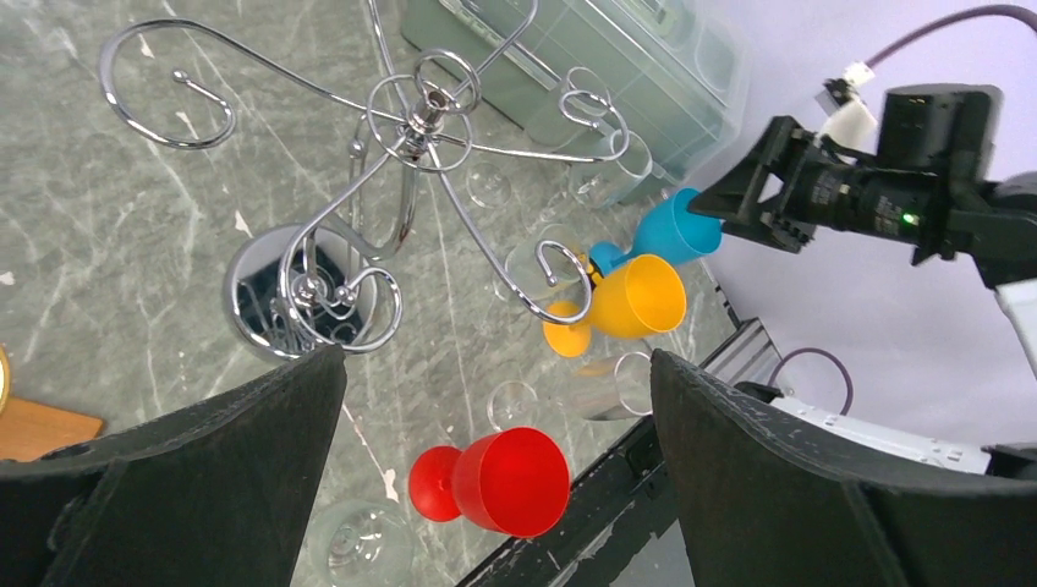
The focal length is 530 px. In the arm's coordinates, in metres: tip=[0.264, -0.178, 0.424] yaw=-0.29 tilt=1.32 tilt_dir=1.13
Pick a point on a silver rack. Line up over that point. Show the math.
Silver rack: pixel (307, 300)
Going straight down, the gripper lands at: (283, 461)
Offset right in the image ≈ -0.006 m, ignoring height (the point only appears right of the landing spot because of the viewpoint)
Offset up in the image ≈ 0.146 m
Image right, in the arm's axes = (cos(yaw), sin(yaw)) = (cos(-0.29), sin(-0.29)) = (0.958, -0.286)
Image up, in the arm's axes = (-sin(yaw), cos(yaw)) = (0.286, 0.958)
Move = offset right * image right + offset up * image up = -0.006 * (0.958, -0.286) + 0.146 * (0.286, 0.958) = (0.036, 0.142) m
Goal = tip + move = (0.264, -0.178) + (0.036, 0.142) = (0.300, -0.036) m
Length of the move = sqrt(0.036^2 + 0.142^2) = 0.146 m
Lined up before the move (within 0.02 m)? 0.146 >= 0.02, so no
